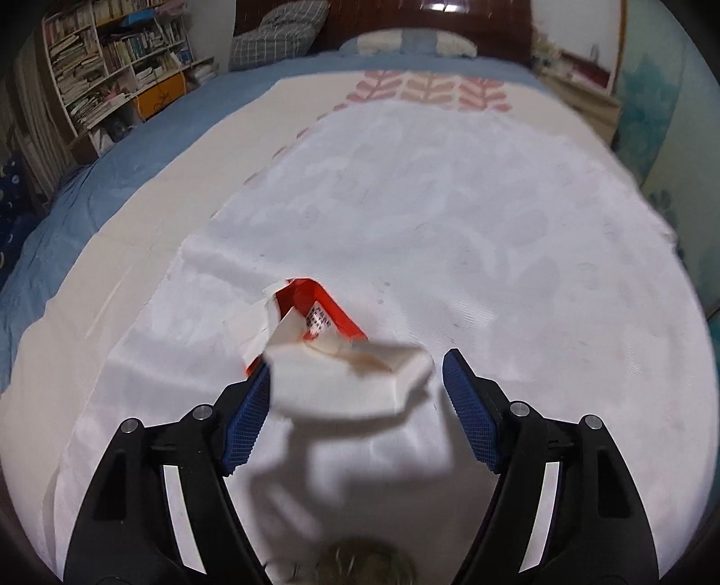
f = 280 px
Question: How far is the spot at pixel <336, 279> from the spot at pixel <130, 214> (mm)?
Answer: 393mm

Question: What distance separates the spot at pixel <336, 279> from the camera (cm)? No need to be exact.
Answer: 19cm

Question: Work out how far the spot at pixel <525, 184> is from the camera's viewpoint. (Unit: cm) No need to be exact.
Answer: 24cm

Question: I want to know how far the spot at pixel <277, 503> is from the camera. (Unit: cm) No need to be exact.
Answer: 11cm

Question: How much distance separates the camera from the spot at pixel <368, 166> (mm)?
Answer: 286mm

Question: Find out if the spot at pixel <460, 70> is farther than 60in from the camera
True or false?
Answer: false

